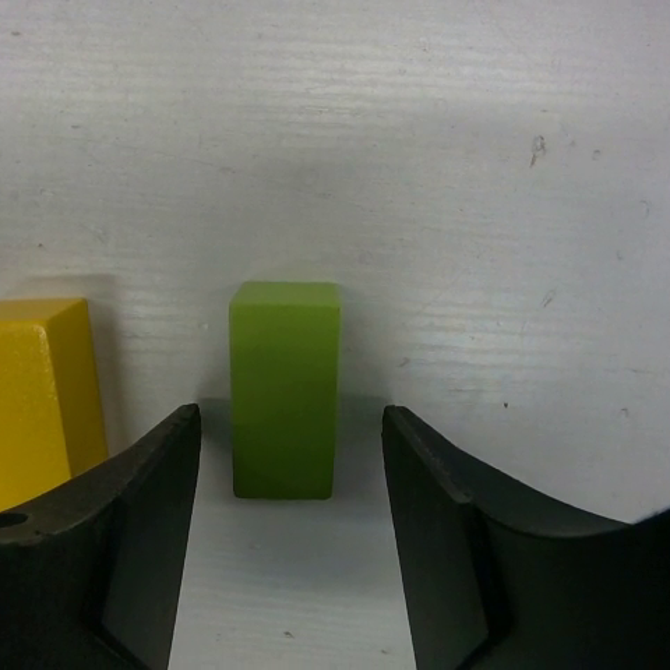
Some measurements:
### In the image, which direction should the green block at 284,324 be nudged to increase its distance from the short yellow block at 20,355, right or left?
Right.

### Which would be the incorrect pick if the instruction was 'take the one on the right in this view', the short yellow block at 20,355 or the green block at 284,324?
The short yellow block.

